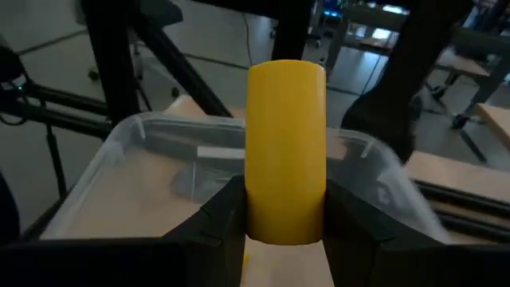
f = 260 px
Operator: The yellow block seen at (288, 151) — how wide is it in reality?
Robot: 1.1 in.
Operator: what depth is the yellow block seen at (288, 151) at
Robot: 3.2 in.
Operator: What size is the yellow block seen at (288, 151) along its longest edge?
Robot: 2.3 in.
